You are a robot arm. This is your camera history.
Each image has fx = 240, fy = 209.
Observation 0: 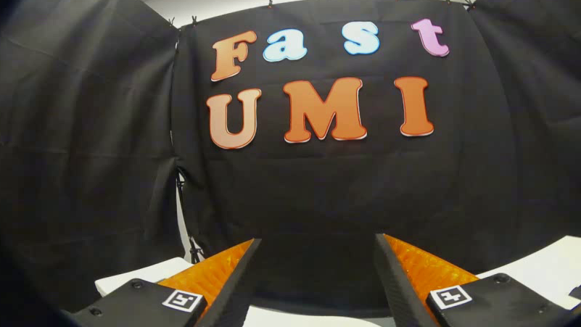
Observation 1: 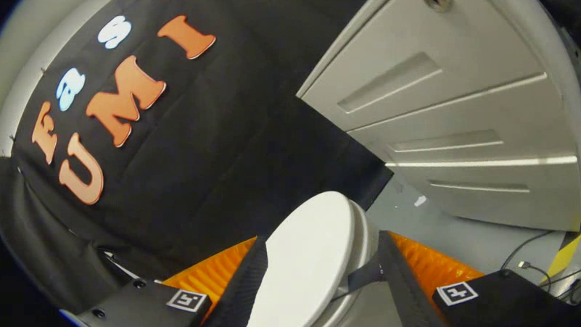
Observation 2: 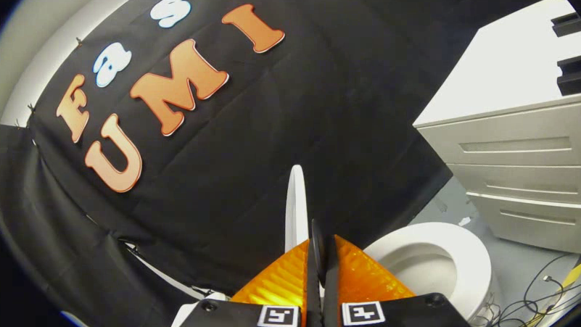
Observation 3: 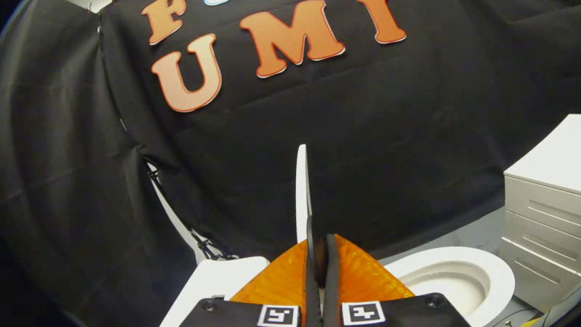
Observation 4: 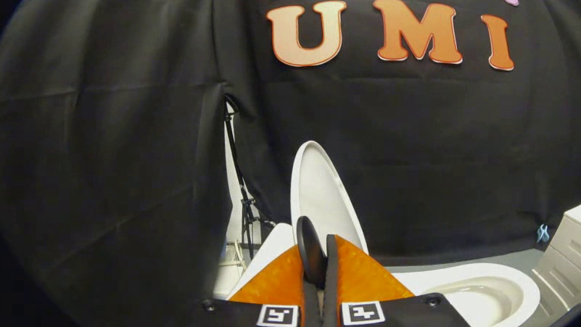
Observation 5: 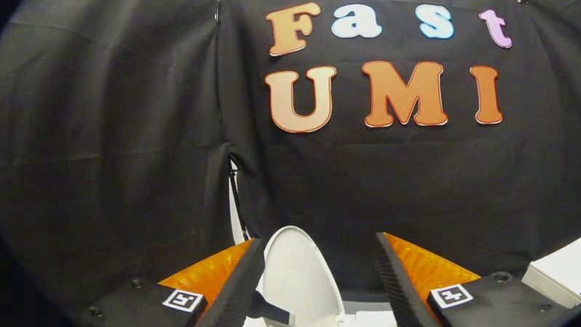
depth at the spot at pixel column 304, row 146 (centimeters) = 110.3
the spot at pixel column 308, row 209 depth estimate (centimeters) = 116.8
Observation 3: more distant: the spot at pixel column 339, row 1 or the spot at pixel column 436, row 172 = spot at pixel column 436, row 172
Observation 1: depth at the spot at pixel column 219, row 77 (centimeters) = 58.9
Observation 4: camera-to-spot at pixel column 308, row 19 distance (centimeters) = 84.4
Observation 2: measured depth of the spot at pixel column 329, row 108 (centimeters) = 100.1
